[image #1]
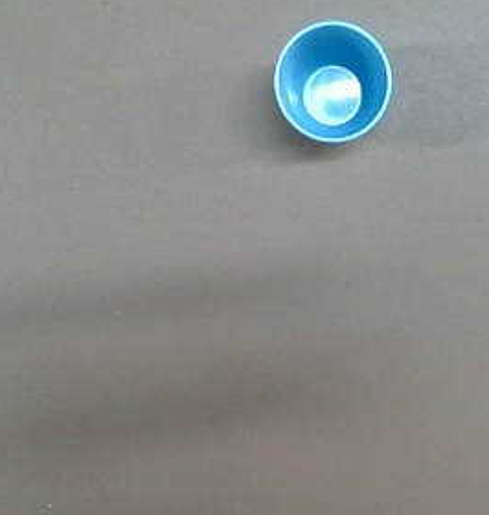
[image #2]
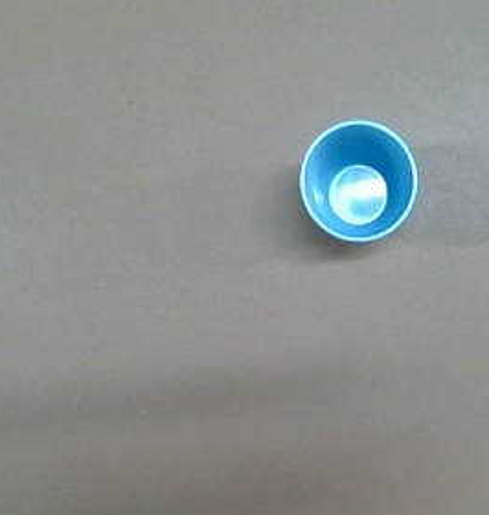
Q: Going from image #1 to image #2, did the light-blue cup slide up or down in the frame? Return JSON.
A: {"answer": "down"}
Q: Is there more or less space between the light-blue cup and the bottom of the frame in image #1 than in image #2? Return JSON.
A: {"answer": "more"}
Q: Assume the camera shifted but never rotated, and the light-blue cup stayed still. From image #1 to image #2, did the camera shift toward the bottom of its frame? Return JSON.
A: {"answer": "no"}
